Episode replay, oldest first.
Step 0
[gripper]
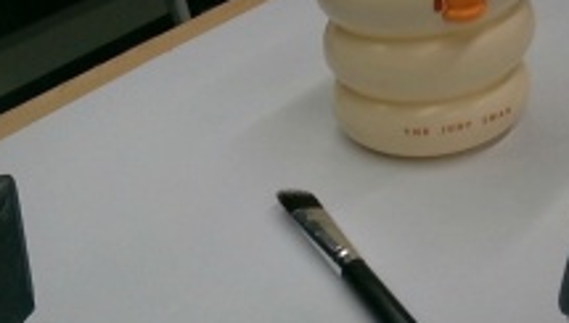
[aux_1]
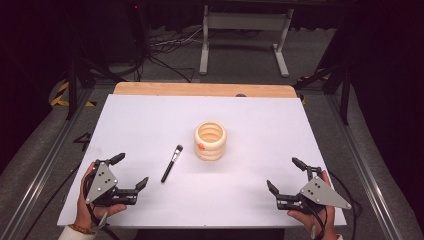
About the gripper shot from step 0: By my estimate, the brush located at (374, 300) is 9 inches from the camera.
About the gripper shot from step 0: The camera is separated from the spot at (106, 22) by 75 inches.
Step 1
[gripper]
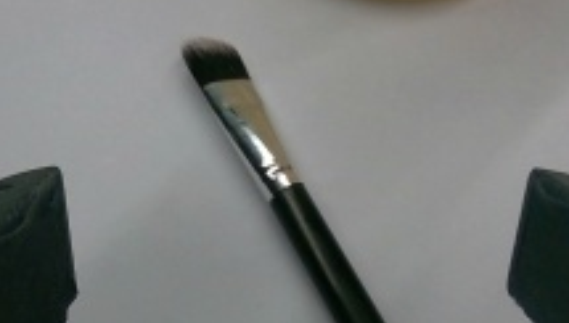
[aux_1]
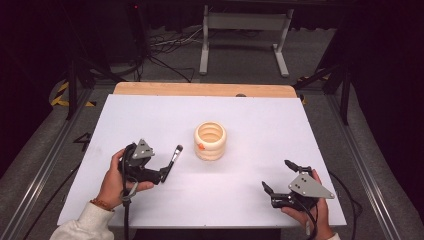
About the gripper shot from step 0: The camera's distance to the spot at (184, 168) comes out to 14 inches.
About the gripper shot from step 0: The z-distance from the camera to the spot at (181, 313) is 10 inches.
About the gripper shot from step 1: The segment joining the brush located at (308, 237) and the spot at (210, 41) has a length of 3 inches.
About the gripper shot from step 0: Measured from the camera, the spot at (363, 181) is 12 inches away.
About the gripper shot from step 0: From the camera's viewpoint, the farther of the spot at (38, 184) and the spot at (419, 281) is the spot at (38, 184).
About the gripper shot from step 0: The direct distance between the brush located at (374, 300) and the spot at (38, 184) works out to 10 inches.
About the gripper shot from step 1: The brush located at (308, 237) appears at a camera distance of 7 inches.
